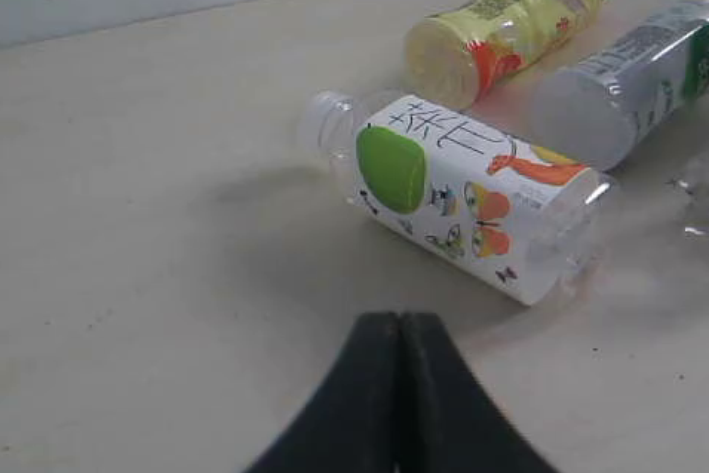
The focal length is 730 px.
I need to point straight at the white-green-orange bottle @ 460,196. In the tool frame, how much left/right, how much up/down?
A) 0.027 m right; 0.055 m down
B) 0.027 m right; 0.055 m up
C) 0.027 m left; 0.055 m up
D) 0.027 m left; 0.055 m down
A

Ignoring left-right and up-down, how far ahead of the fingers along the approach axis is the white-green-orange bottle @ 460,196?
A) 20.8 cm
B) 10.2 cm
A

